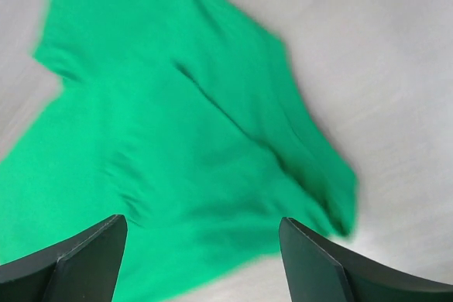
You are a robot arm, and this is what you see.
Operator: With 13 inches more along my pointing direction, would I still be short of the green cloth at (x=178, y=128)? Write 1 for yes and 0 for no.
Robot: 0
Operator: What lateral offset separates the green cloth from the gripper's fingertips, in inches?
Robot: Left: 1.1 inches.
